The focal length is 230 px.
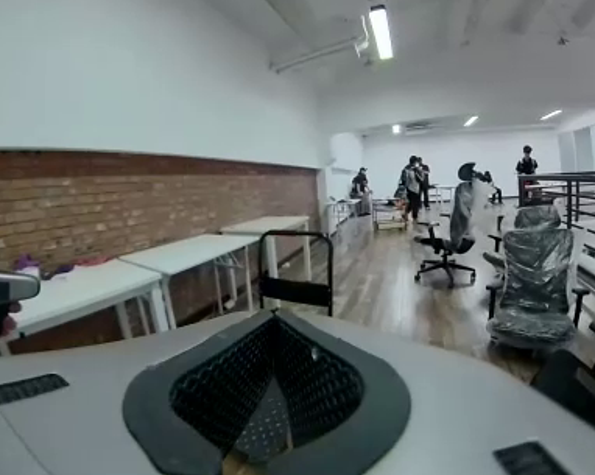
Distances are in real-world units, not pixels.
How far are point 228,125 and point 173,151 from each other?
2.349 feet

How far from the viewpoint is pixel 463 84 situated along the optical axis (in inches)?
116.80

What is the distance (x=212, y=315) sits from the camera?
6.844 ft

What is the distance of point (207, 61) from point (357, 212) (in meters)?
5.076

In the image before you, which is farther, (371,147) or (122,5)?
(371,147)

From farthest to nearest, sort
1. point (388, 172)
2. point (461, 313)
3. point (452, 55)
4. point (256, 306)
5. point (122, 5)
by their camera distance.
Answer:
point (388, 172)
point (452, 55)
point (256, 306)
point (461, 313)
point (122, 5)

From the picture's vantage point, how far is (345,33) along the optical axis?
2.523m

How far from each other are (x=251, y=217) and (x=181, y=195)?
983 mm

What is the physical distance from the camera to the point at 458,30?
2395 mm

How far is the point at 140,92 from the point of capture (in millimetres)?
1165

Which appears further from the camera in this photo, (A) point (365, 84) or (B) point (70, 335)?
(A) point (365, 84)

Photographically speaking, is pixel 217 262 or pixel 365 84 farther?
pixel 365 84

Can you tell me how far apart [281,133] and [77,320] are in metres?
2.860

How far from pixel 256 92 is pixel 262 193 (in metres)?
1.213

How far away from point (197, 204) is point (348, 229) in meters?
3.925

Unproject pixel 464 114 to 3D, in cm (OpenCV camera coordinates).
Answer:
(278.4, -187.9, 311.0)

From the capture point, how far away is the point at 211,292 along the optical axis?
208.1 centimetres

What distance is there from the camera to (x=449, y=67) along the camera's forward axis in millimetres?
2961

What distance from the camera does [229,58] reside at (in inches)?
74.40

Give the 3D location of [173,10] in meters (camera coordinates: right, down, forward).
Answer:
(-0.978, -1.813, 1.206)

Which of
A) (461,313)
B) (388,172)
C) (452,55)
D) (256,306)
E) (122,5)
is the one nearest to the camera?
(122,5)

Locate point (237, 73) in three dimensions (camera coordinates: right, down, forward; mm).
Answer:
(-605, -1692, 2029)

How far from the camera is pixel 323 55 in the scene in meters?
2.410
